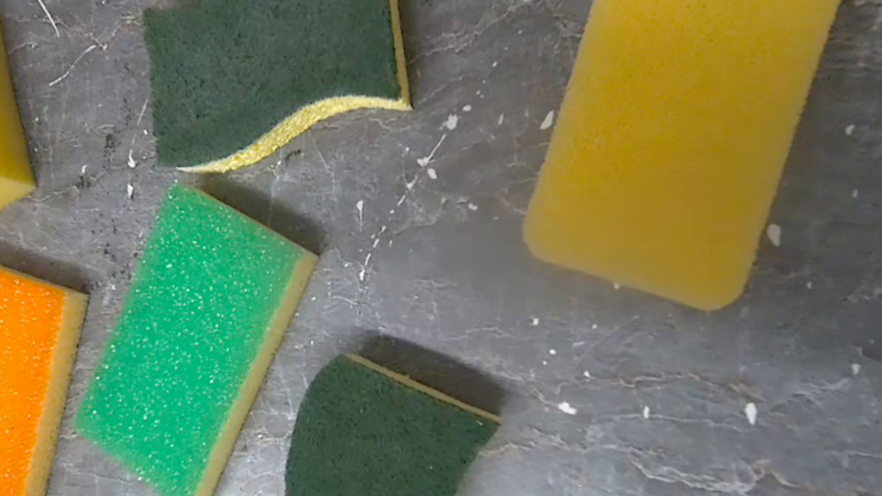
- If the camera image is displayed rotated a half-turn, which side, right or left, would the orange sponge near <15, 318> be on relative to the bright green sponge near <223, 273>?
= right
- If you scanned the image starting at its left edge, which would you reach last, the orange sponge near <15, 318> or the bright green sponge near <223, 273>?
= the bright green sponge
